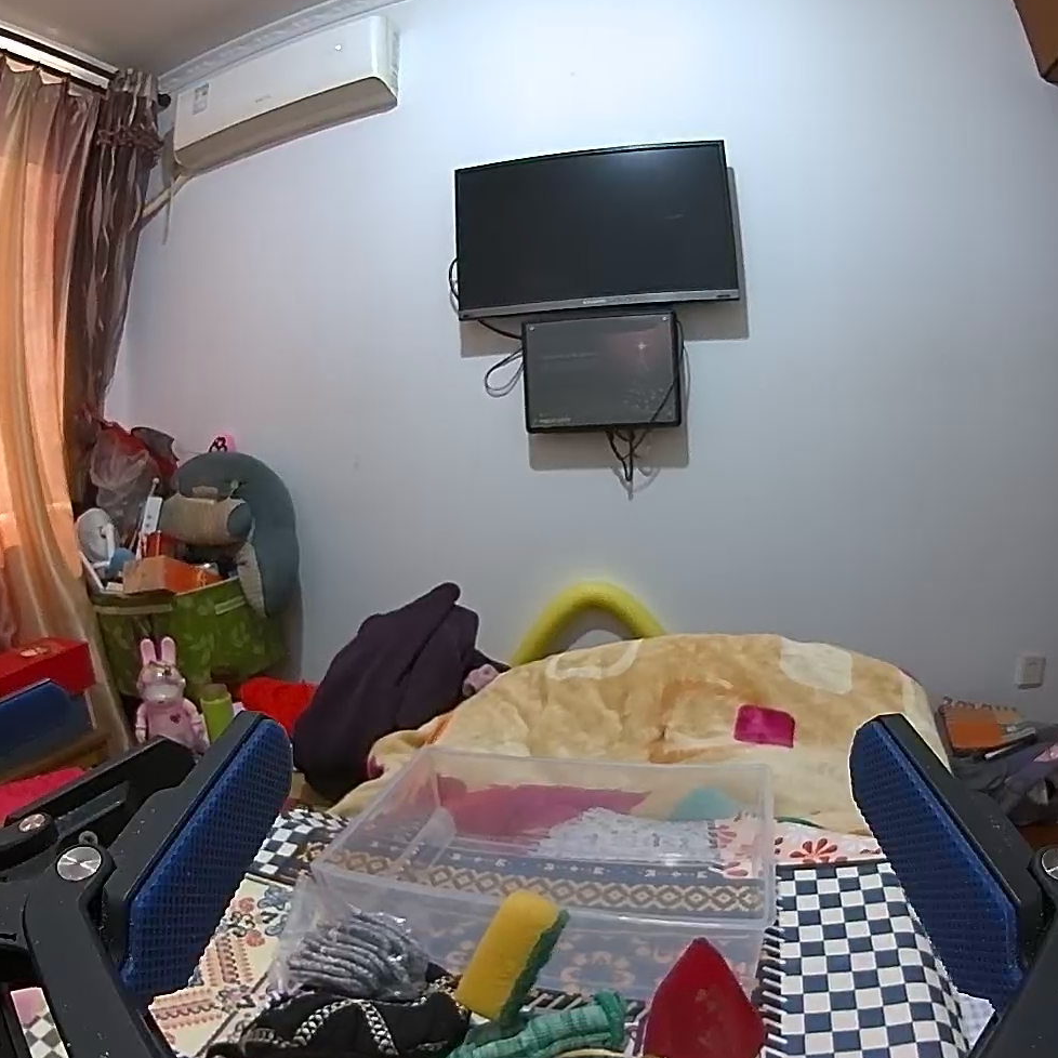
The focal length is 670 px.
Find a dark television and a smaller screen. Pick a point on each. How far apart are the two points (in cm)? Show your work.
Dark television: pixel (598, 228), depth ≈ 157.1 cm
Smaller screen: pixel (604, 385), depth ≈ 162.8 cm
Offset in the image plane ≈ 40.7 cm
Depth offset = 162.8 - 157.1 = 5.7 cm
Straight-line distance = sqrt(offset in the image plane^2 + depth offset^2) = sqrt(40.7^2 + 5.7^2) = 41.1 cm
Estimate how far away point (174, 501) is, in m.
1.821
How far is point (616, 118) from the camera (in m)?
1.578
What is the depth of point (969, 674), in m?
1.614
